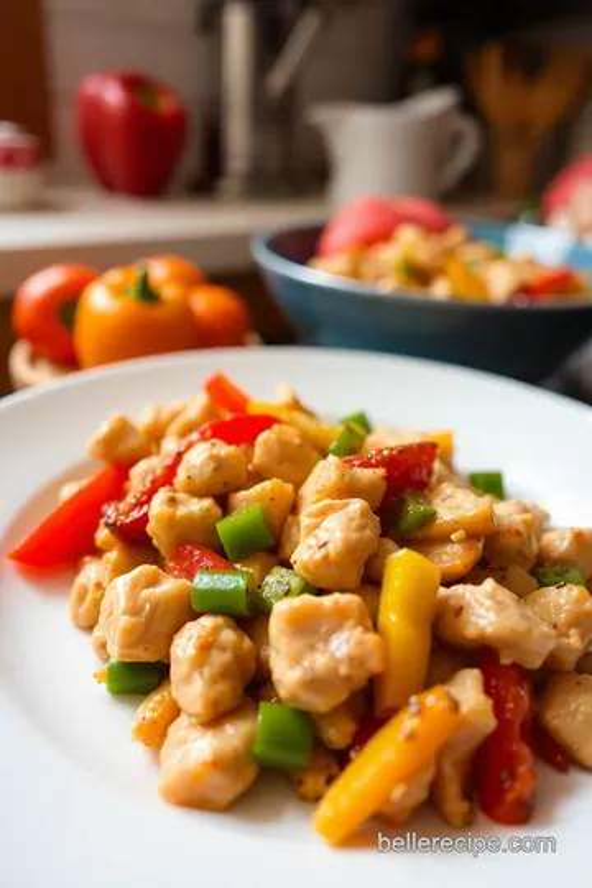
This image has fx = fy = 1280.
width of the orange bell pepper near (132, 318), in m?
About 0.068 m
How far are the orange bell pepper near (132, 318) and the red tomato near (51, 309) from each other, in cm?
About 6.8 cm
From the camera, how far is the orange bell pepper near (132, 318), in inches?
About 29.5 in
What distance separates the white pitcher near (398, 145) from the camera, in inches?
About 45.3 in
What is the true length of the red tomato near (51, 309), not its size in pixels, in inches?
About 2.3 in
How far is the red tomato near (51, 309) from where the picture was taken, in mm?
About 789 mm
